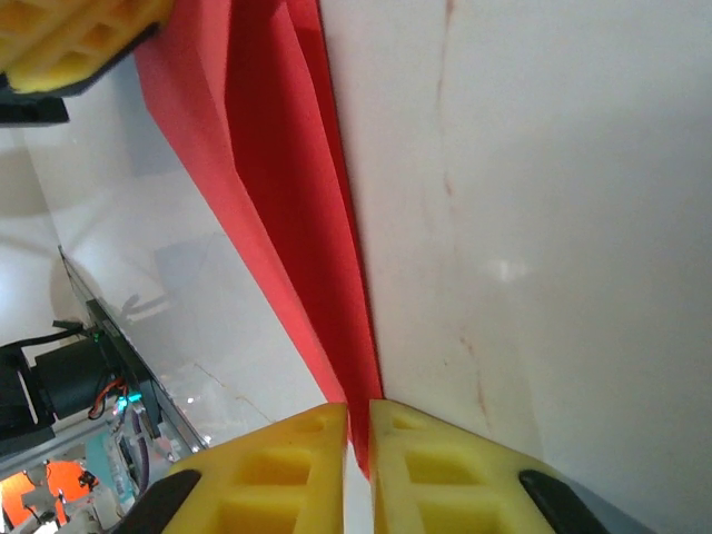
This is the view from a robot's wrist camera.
Question: Camera-to-folded paper at pixel <288, 221> range?
Answer: ~9.0cm

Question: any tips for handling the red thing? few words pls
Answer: Grip lightly, avoid creasing or tearing it.

Question: How far is the folded paper at pixel <288, 221> located from the spot at <227, 94>?
Answer: ~3.0cm

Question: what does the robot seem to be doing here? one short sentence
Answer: It seems to be gripping or folding a sheet of red paper-like material.

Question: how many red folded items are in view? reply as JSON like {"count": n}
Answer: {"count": 1}

Question: does the spot at <393, 428> sit further than 6.2cm away from the lens
Return a boolean.
Answer: true

